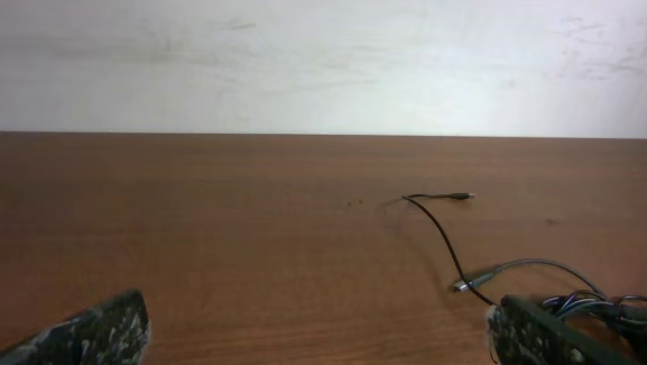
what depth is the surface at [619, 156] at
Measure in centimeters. 62.3
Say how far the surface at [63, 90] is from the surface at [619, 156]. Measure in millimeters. 924
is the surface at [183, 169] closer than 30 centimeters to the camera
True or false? false
